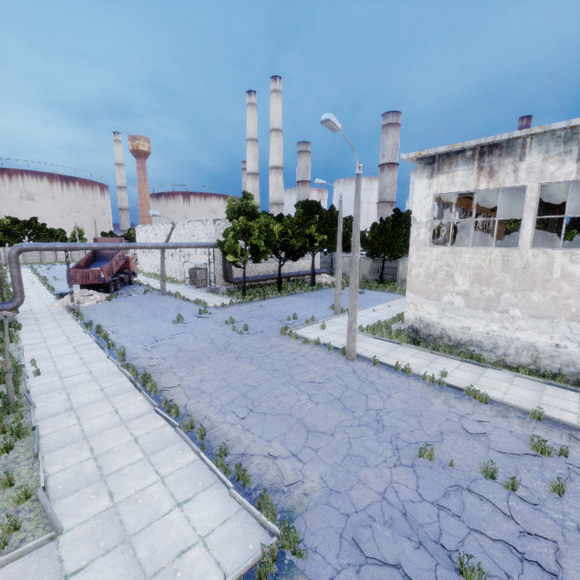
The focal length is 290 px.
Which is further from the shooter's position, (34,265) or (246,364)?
(34,265)

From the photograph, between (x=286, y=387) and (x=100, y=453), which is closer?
(x=100, y=453)

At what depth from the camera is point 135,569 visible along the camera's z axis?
5.10 metres

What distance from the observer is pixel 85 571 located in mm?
5070

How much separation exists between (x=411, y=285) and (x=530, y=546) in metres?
11.8

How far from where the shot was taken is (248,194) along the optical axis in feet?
89.8

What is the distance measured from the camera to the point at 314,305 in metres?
25.5

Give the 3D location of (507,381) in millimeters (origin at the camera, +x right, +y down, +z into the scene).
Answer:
(8917, 3779, 11914)

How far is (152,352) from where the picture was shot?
48.9 feet

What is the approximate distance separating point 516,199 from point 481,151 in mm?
18354

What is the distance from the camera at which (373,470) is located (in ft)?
24.0

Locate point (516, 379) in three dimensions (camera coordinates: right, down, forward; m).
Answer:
(9.50, 3.75, 12.18)

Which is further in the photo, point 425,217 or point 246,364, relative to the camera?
point 425,217

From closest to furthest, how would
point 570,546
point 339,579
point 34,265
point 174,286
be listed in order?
point 339,579 → point 570,546 → point 174,286 → point 34,265

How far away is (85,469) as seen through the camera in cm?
729

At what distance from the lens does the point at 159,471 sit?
23.8 ft

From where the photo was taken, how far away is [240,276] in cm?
3544

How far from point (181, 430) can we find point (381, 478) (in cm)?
581

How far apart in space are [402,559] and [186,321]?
18.1 metres

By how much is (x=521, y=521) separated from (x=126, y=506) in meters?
8.29

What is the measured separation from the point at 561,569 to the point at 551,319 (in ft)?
32.1

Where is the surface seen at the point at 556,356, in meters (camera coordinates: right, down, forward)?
(11.01, 2.75, 11.96)

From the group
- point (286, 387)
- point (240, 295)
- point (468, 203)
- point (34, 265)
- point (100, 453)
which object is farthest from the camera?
point (34, 265)
